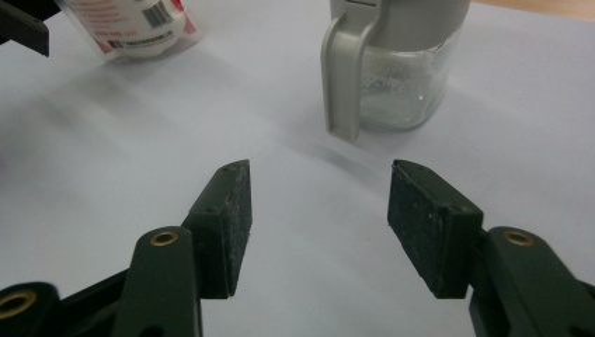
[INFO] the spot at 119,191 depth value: 0.240 m
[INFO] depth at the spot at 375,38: 0.162 m
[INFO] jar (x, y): 397,69
